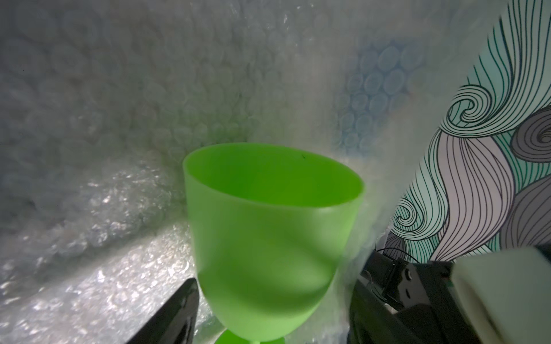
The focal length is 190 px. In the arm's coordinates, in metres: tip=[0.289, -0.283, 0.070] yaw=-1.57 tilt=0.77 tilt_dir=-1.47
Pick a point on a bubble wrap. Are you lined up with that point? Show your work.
Bubble wrap: pixel (133, 82)
Where the gripper would land if lowered straight down: (272, 284)
Gap right in the image ~ -0.026 m
Gap up in the image ~ 0.086 m
Image right, in the arm's axes = (cos(yaw), sin(yaw)) = (cos(-1.57), sin(-1.57)) = (0.001, -1.000)
Image up, in the arm's axes = (-sin(yaw), cos(yaw)) = (1.000, 0.001)
Move = gap right * image right + gap up * image up = -0.026 * (0.001, -1.000) + 0.086 * (1.000, 0.001) = (0.086, 0.026) m
New position = tip + move = (0.289, -0.283) + (0.086, 0.026) = (0.375, -0.257) m
Distance to move = sqrt(0.086**2 + 0.026**2) = 0.090 m
Lined up (within 0.02 m)? 0.090 >= 0.02, so no
